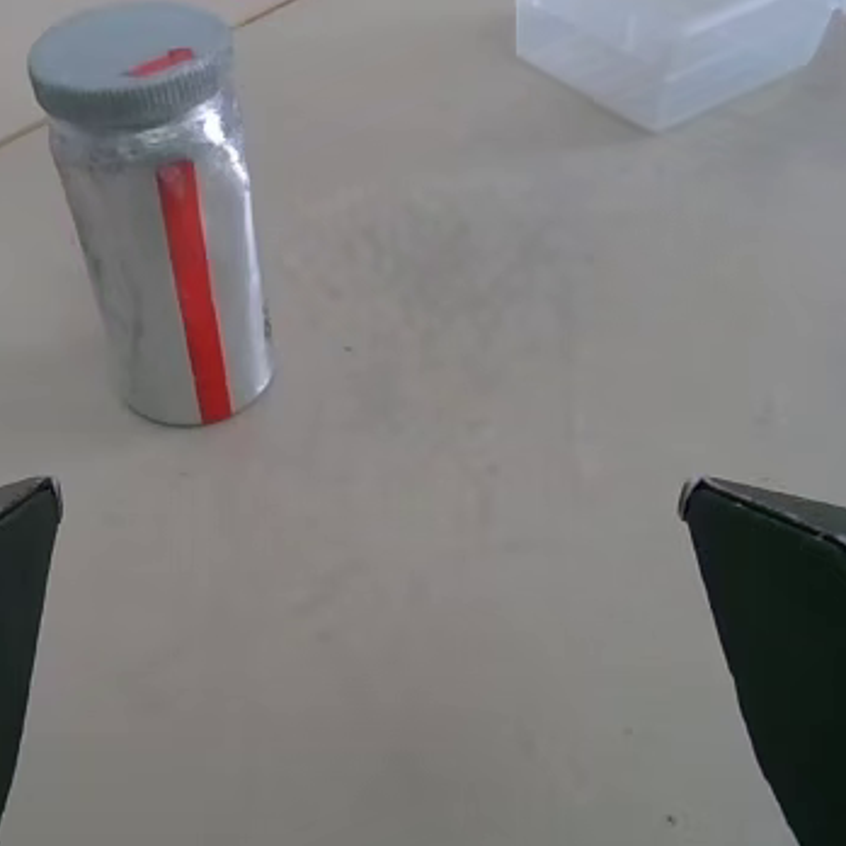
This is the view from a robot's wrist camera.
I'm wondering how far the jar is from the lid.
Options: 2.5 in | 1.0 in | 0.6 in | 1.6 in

1.6 in

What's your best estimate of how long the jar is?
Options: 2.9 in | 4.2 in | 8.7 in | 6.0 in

4.2 in

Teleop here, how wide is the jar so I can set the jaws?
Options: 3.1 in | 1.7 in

1.7 in

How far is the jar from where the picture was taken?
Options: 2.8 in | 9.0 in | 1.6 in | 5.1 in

9.0 in

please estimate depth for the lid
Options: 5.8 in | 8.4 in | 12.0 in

8.4 in

